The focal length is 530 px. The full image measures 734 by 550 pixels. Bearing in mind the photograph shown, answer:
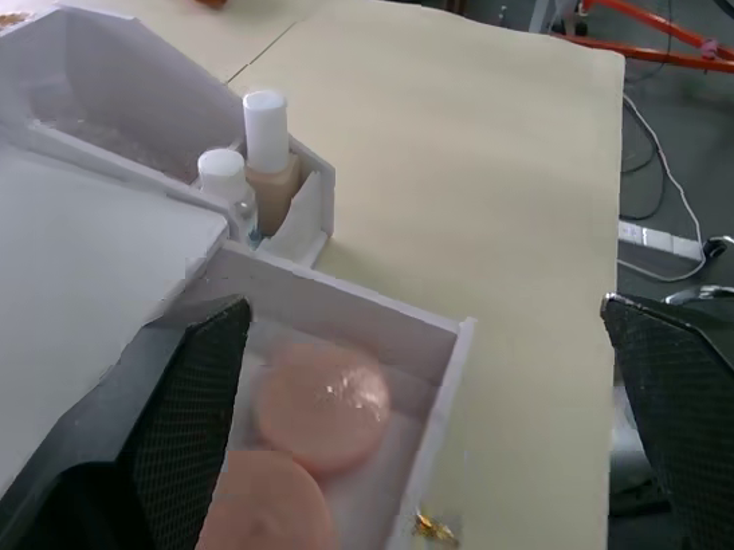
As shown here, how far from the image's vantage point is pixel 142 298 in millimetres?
196

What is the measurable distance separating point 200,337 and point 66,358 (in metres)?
0.126

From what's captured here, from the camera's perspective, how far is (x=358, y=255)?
384 millimetres

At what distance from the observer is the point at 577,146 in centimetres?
49.4

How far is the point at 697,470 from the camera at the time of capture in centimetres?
7.2

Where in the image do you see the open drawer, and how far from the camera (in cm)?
[409,399], 23.1 cm

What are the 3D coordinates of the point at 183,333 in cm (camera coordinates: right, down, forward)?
(-2.6, 0.8, 7.5)

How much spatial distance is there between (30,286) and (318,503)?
0.429 ft

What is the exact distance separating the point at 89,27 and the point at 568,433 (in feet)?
1.212

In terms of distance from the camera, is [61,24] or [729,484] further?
[61,24]

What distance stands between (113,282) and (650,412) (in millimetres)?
183

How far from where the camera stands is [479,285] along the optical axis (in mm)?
368

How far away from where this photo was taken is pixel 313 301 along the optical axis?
9.12 inches

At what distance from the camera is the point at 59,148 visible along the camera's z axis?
0.782 feet

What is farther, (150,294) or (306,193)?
(306,193)

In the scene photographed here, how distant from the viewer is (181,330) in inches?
2.97

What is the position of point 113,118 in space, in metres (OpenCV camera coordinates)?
(-0.166, -0.102, 0.344)

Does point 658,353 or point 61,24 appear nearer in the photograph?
point 658,353
